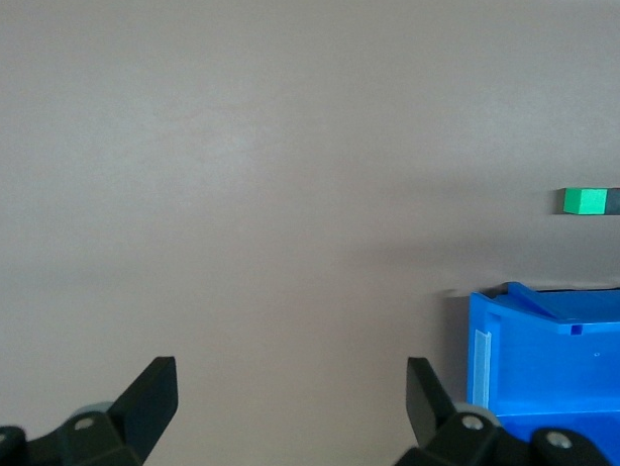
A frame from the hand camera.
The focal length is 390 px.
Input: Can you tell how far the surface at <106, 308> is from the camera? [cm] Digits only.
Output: 60.8
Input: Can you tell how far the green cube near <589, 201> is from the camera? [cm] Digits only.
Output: 52.4
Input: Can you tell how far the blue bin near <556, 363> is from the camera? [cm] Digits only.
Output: 59.2
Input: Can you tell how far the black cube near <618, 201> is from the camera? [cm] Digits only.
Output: 52.2
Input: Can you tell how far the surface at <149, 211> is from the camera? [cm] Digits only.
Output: 58.1
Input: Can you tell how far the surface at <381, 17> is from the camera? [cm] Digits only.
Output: 52.5
